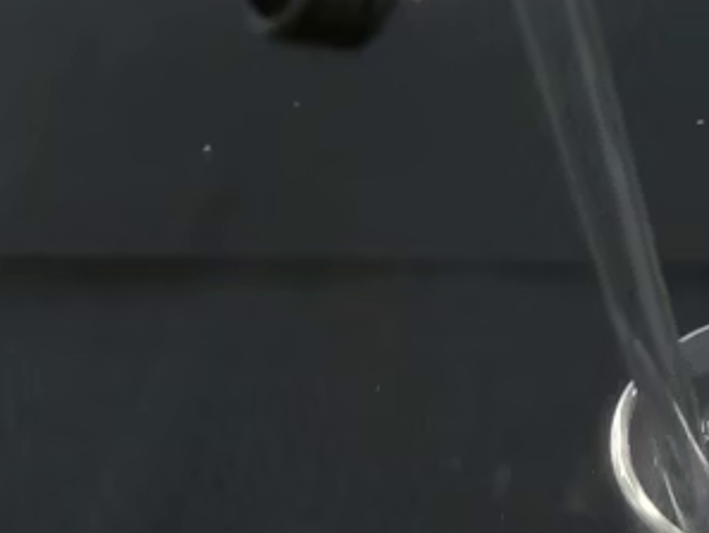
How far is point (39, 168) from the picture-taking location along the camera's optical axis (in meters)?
0.575

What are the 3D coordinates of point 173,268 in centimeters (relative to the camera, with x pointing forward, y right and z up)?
(51.1, -6.4, -0.1)

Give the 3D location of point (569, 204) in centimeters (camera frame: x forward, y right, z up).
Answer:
(49.4, 7.0, 2.0)

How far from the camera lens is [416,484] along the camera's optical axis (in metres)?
0.414

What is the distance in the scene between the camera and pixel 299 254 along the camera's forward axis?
19.79 inches

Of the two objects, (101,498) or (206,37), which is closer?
(101,498)

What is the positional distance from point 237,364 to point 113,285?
0.227ft

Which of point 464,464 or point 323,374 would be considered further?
point 323,374

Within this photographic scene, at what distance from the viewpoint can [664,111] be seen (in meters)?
0.522

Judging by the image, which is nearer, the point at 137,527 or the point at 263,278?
the point at 137,527

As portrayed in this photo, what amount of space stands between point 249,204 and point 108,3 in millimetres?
184

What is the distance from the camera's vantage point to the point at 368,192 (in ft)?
1.712

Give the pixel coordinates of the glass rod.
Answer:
(619, 230)

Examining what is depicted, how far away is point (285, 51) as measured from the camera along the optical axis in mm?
605

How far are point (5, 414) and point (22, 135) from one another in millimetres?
166

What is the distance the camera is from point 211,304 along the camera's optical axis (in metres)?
0.491

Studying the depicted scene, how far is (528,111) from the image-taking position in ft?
1.765

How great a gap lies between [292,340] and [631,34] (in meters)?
0.187
